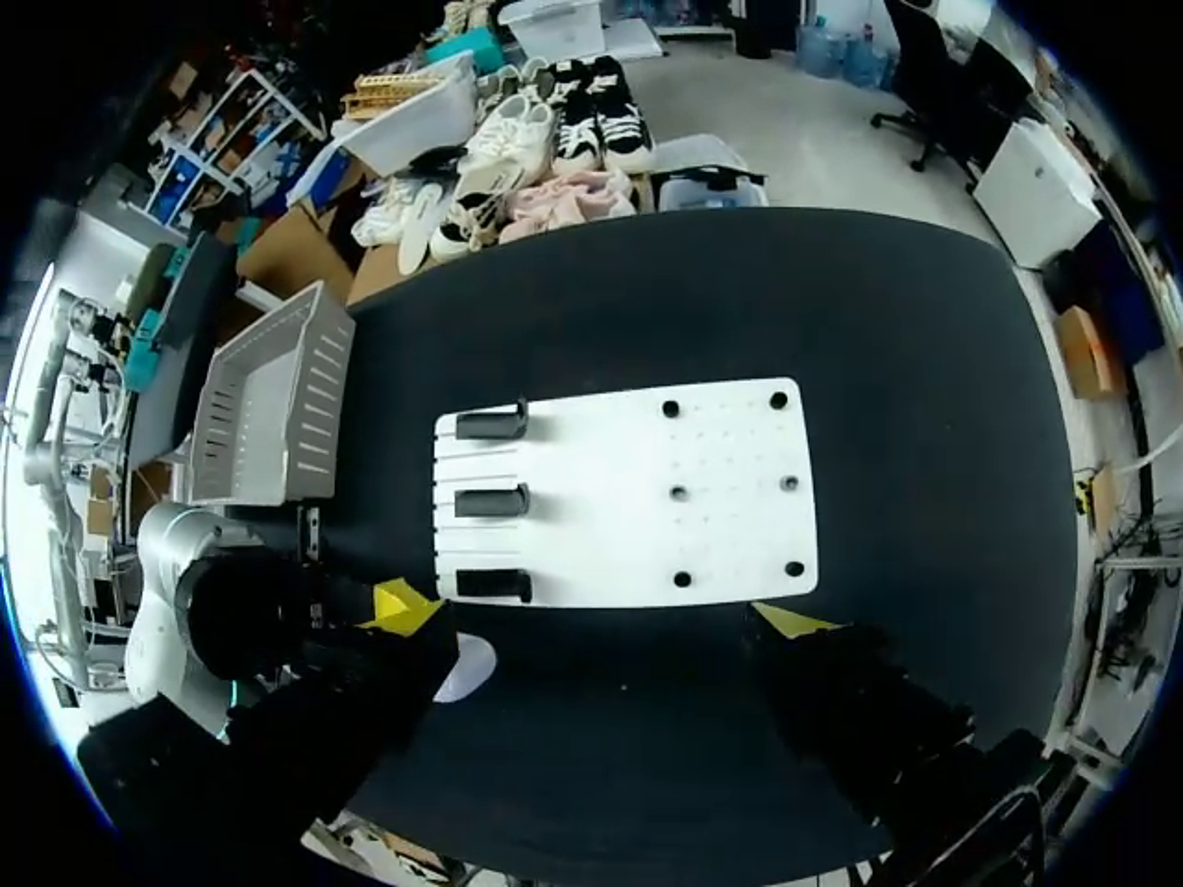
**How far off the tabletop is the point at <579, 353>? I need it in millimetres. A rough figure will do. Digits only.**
0

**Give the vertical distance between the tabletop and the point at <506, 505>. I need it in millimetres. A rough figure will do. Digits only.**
31

